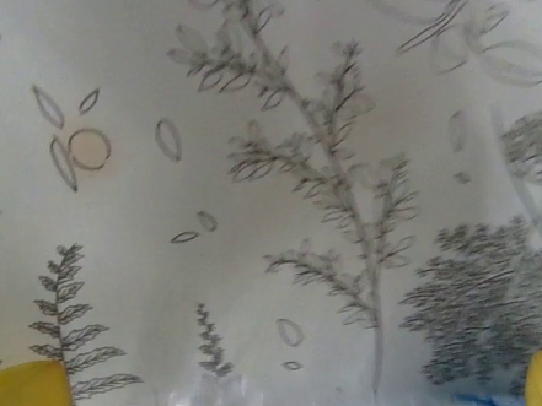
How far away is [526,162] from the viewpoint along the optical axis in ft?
0.371

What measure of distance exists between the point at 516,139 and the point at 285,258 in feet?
0.201

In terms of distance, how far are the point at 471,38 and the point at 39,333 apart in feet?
0.351

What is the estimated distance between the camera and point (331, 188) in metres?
0.102

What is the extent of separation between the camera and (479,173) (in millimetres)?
111

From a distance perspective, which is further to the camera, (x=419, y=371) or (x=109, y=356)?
(x=419, y=371)

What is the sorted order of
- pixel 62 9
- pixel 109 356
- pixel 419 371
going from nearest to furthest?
pixel 62 9 → pixel 109 356 → pixel 419 371

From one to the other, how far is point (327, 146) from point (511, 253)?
60mm

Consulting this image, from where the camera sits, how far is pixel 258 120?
93 mm

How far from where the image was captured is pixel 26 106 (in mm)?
82

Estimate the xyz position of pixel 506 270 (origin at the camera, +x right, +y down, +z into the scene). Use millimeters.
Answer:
(61, 18, 122)

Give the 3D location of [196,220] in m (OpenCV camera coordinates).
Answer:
(-0.015, 0.003, 0.096)

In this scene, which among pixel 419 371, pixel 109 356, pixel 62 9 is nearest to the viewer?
pixel 62 9

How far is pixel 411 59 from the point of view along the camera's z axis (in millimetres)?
98

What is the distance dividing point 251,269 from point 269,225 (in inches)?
0.41

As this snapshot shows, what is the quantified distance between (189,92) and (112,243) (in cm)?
3.3

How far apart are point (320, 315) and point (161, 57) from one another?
0.215 ft

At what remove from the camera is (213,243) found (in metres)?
0.099

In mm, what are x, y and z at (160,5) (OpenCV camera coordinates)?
(-19, -34, 83)

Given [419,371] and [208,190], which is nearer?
[208,190]

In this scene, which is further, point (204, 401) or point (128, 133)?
point (204, 401)

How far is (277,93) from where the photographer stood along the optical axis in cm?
9.3

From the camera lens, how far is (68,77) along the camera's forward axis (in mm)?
83
